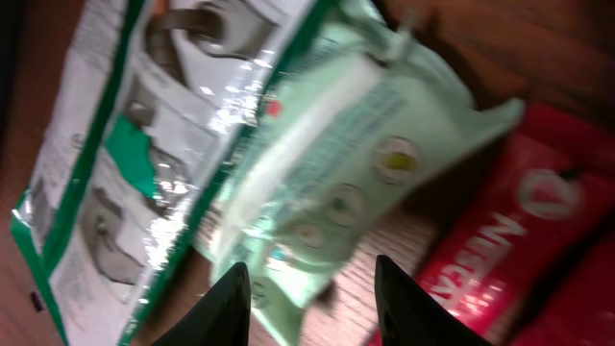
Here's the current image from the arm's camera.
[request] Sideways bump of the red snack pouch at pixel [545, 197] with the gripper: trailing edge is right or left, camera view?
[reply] left
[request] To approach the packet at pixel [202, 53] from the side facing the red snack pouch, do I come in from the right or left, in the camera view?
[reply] right
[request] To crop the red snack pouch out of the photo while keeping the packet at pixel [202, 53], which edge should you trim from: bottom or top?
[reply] bottom
